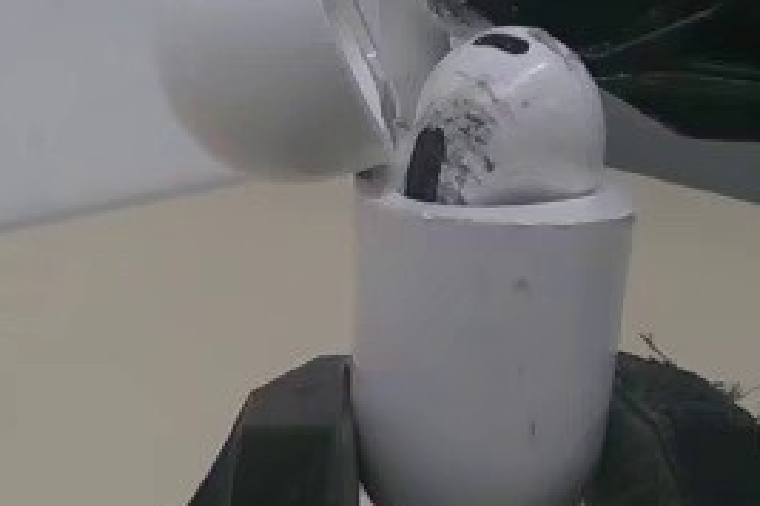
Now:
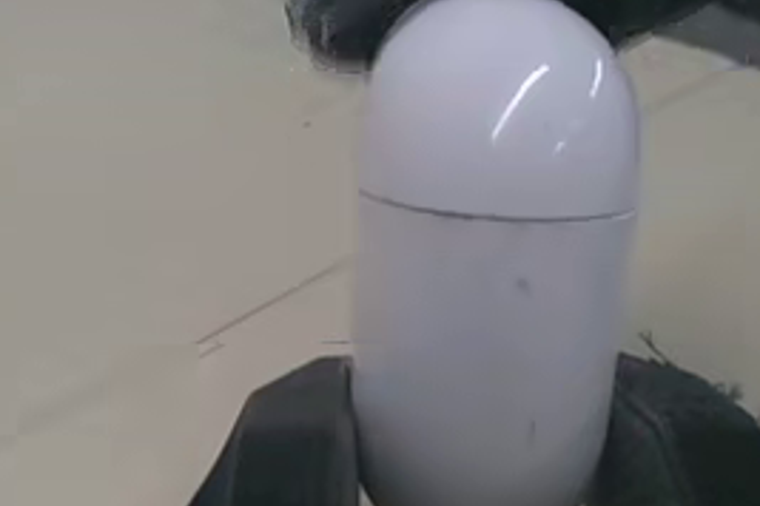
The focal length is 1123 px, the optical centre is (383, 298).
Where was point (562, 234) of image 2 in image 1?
moved
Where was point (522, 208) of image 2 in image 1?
moved
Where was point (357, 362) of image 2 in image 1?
on the gripper
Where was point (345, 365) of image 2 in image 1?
on the gripper
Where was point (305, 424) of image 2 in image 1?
on the gripper
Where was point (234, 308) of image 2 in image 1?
out of view
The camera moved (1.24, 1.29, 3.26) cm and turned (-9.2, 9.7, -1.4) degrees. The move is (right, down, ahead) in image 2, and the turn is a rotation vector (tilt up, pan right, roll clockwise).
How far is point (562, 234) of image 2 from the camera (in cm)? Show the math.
Same point in image 1: it moved, so can't triangulate
Depth ≈ 7.8 cm
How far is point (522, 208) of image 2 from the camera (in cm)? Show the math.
Same point in image 1: it moved, so can't triangulate
Depth ≈ 7.7 cm
